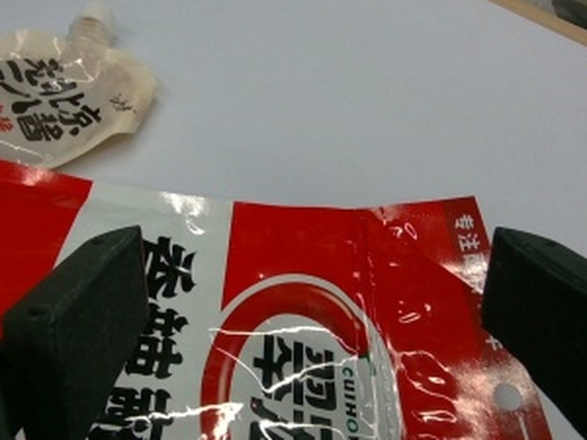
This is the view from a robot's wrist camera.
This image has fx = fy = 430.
Which of these is closer to the viewer: the small spout pouch located at x=10, y=94 or the spot at x=182, y=298? Return JSON. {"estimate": "spot at x=182, y=298"}
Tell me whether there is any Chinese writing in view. Yes, there is Chinese writing on the packaging.
How far back from the lens is the spot at x=548, y=92? Use cm. Return JSON. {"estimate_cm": 28.4}
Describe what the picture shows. A glossy red-and-white package with Chinese lettering lies between two black gripper fingers on a pale surface, with a small cream spouted pouch behind it.
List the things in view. Red-and-white package, cream spouted pouch, black gripper fingers, pale surface.
